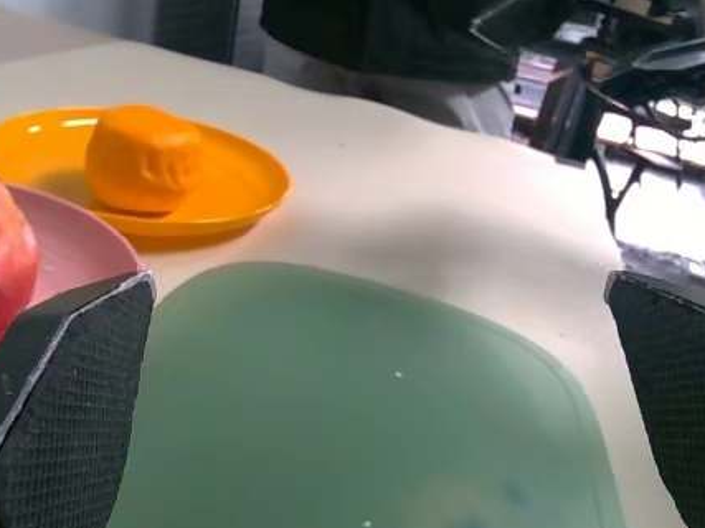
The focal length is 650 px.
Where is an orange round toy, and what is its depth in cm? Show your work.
Pixel: (144, 152)
Edges: (88, 148), (200, 171)
Span in pixels = sqrt((200 - 88)^2 + (171 - 148)^2) = 114 px
Real span ≈ 6.4 cm
Depth = focal length * real span / span in pixels = 650 * 6.4 / 114 = 36.5 cm
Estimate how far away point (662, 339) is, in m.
0.09
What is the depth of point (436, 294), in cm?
38.5
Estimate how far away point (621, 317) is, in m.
0.10
